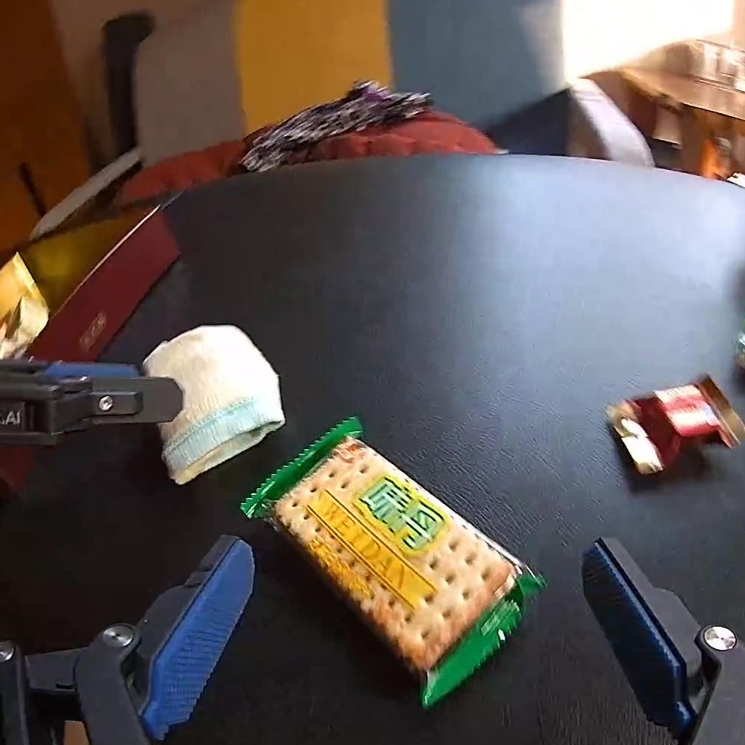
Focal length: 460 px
Q1. To pick up the cracker packet, how wide is it across? Give it in centimeters.
A1. About 4.6 centimeters

Q2. Let me know the depth of the cracker packet. Give it in centimeters.
A2. About 14.7 centimeters

